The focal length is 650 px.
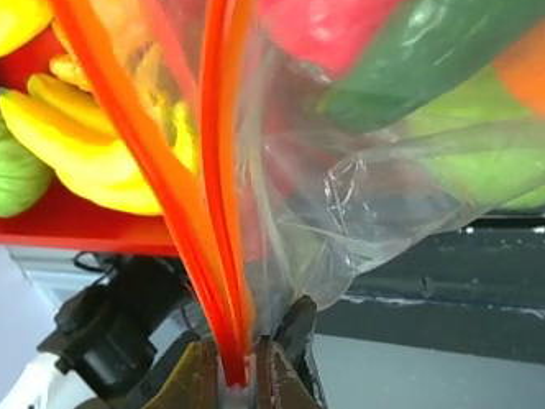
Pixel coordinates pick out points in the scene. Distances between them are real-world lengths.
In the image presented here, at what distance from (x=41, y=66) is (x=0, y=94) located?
1.72 inches

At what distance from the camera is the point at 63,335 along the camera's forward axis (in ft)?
1.684

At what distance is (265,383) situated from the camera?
112 mm

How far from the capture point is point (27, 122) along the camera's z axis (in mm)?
478

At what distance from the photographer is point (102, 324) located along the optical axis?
0.512 meters

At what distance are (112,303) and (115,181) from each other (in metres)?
0.134

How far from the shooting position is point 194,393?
0.342 ft

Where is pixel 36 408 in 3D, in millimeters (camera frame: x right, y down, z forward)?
(-181, 156, 474)

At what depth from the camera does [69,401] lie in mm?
488

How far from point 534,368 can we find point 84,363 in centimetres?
33.4

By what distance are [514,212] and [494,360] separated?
130 millimetres

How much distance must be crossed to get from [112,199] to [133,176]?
0.136 feet

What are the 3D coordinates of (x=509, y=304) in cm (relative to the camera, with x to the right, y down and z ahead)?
(15.3, 6.5, 41.8)

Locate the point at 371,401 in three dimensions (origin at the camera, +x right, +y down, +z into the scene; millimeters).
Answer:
(90, 178, 573)

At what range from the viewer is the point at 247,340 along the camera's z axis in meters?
0.146

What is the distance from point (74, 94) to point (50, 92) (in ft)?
0.065

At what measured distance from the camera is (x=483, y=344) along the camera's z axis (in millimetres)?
450

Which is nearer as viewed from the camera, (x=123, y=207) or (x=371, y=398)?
(x=123, y=207)

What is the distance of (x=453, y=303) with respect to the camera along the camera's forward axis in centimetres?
44.4
